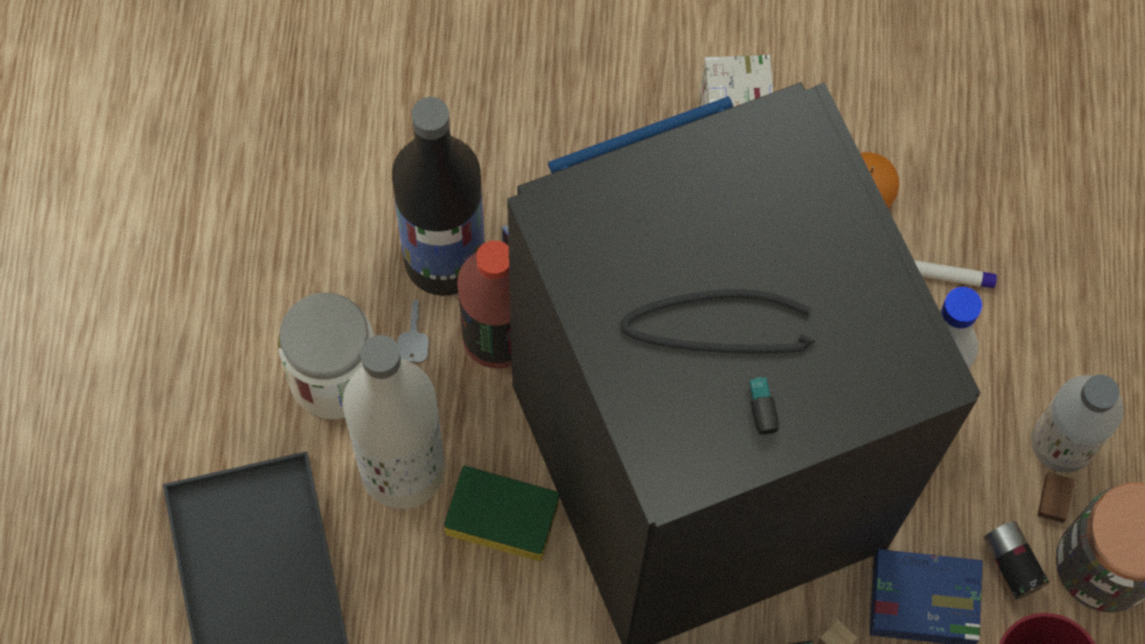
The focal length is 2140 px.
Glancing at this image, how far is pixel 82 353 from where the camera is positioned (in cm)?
195.3

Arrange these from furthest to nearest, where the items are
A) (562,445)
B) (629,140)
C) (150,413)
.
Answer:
(150,413)
(562,445)
(629,140)

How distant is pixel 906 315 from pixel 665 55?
2.015 feet

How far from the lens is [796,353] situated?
1.52m

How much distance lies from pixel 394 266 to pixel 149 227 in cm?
23.3

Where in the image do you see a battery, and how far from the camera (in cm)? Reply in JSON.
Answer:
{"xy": [1015, 560], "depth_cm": 186.5}

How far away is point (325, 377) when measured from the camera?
6.010 ft

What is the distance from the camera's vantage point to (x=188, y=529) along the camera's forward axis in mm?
1892

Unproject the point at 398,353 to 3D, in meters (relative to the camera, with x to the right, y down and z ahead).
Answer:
(-0.133, 0.024, 1.638)

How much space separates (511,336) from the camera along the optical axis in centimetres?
182.7

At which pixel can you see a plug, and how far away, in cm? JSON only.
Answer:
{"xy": [763, 407], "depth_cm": 149.2}

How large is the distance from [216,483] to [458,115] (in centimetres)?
42.3

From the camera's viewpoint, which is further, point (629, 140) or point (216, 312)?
point (216, 312)

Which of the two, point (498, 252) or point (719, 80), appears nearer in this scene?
point (498, 252)

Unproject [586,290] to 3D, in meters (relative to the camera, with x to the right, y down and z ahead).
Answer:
(0.010, -0.023, 1.536)

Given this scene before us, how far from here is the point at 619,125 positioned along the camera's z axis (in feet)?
6.71

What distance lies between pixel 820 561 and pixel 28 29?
3.012ft

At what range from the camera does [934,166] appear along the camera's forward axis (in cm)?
203.5

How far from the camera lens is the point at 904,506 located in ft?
5.75
